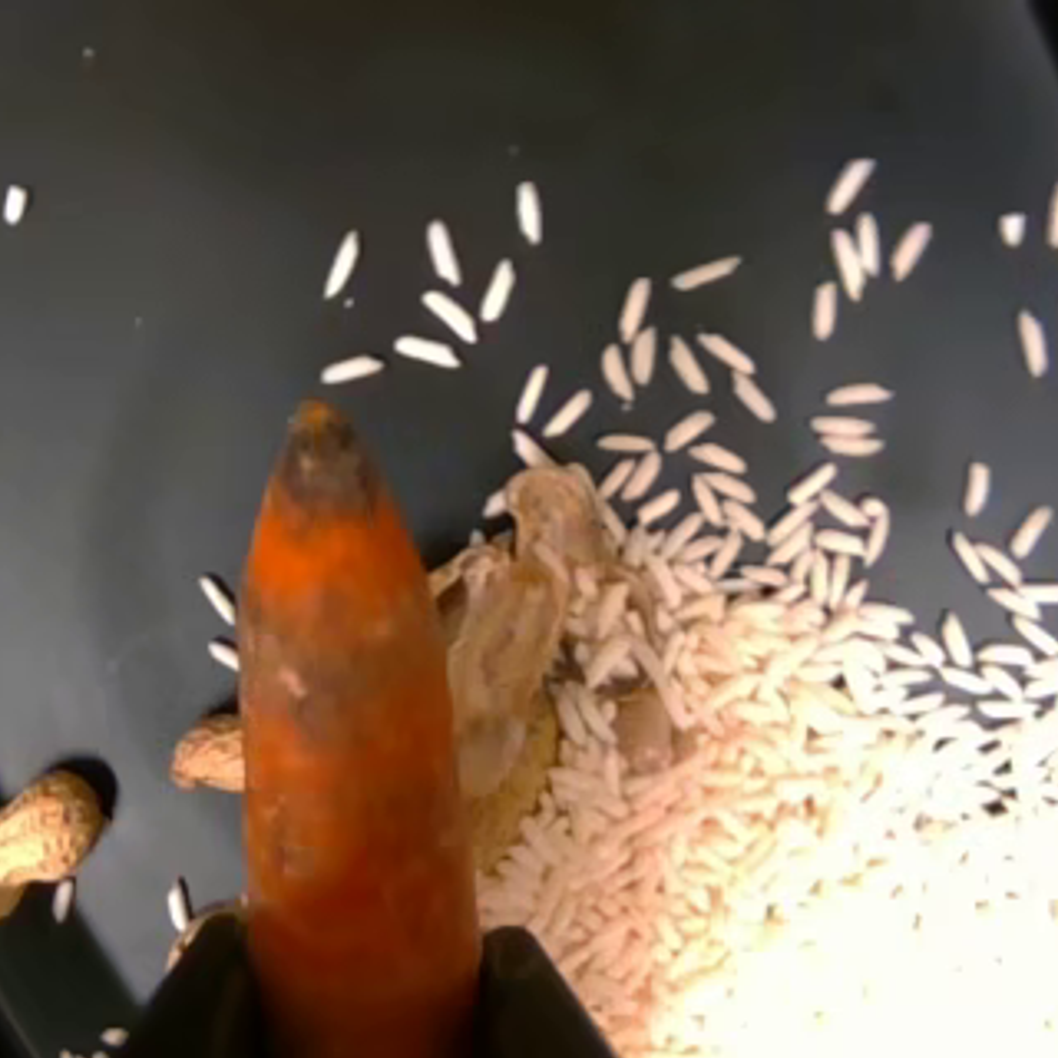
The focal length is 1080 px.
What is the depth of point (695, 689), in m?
0.124
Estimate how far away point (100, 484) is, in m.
0.133
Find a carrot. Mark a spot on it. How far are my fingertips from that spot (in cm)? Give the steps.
Where the fingertips would meet: at (362, 978), depth: about 9.5 cm
Carrot: at (362, 894), depth: about 7.6 cm
Forward = object depth - fingertip depth = 7.6 - 9.5 = -1.9 cm
Right of the fingertips: about 0.0 cm
Down from the fingertips: about -1.3 cm
Total distance = sqrt(forward^2 + right^2 + down^2) = sqrt((-1.9)^2 + 0.0^2 + (-1.3)^2) = 2.3 cm
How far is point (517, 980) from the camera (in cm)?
8.1
